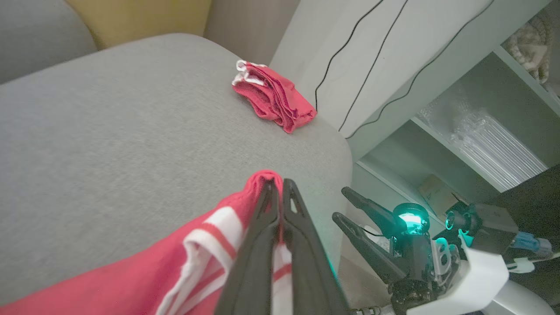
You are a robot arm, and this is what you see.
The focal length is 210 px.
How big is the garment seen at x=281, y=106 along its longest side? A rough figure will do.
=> 17 centimeters
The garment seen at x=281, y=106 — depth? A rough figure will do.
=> 39 centimeters
